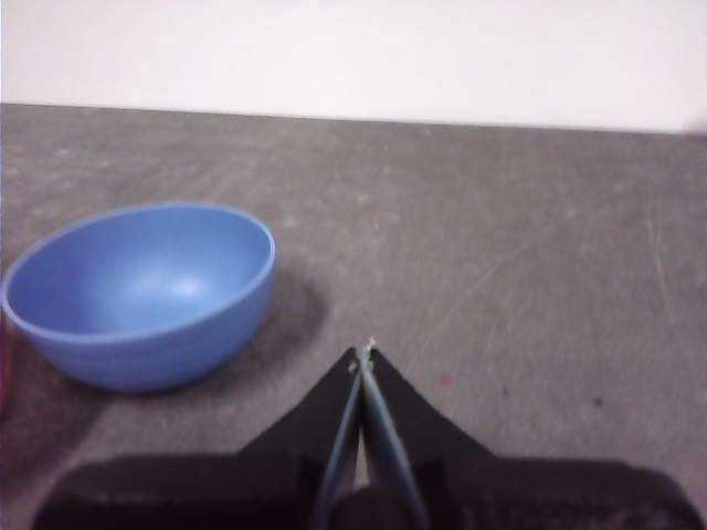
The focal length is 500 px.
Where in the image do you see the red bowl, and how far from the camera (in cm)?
(3, 369), 26.6 cm

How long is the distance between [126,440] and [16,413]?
7.4 centimetres

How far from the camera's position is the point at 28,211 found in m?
0.505

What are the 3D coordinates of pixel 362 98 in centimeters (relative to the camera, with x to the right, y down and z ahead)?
(0.1, -25.2, 76.2)

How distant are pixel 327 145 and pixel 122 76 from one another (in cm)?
38.5

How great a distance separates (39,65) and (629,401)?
3.102ft

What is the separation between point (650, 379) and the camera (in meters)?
0.310

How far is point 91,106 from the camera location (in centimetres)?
82.8

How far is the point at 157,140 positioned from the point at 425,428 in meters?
0.688

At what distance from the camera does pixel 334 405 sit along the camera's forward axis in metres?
0.096

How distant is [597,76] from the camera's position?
69.7cm

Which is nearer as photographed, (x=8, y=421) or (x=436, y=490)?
(x=436, y=490)

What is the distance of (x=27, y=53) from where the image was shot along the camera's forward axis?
2.633 ft

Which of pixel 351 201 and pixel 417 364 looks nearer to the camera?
pixel 417 364

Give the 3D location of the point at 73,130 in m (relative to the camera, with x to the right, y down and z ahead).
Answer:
(-0.414, -0.190, 0.717)

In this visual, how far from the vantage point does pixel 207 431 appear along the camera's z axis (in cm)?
27.9

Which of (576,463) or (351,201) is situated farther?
(351,201)

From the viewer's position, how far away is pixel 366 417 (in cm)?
11.6
